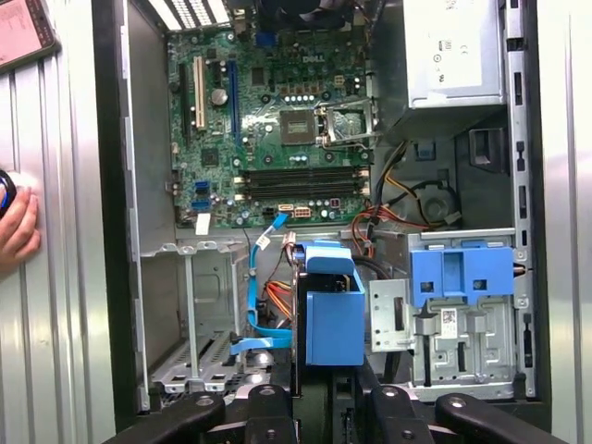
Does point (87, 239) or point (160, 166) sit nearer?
point (160, 166)

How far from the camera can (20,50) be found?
0.46 meters

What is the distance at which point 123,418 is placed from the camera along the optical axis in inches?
11.75

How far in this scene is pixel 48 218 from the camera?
0.48 metres

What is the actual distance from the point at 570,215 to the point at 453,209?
0.15 metres

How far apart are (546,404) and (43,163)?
608mm

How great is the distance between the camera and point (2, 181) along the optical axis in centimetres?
45.1

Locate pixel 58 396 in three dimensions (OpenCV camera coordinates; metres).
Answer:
(-0.314, 0.224, 0.478)

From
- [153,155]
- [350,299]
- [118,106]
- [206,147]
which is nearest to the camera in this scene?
[350,299]

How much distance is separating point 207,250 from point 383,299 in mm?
154

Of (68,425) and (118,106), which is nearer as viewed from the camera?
(118,106)

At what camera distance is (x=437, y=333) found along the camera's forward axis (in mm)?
303

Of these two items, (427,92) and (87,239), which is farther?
(87,239)

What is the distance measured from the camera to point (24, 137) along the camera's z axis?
474 mm

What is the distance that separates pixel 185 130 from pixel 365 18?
0.822 ft

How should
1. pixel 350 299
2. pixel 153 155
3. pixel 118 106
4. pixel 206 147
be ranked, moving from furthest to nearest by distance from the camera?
pixel 206 147, pixel 153 155, pixel 118 106, pixel 350 299

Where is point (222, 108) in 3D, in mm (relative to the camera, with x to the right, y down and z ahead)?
(-91, -146, 449)

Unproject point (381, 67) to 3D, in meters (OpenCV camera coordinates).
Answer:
(0.093, -0.174, 0.397)

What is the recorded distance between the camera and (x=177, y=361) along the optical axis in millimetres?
363

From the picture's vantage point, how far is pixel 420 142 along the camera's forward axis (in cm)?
44.3

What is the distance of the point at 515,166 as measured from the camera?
0.29m

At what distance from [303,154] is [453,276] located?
231 mm

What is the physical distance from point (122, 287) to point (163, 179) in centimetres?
16.6
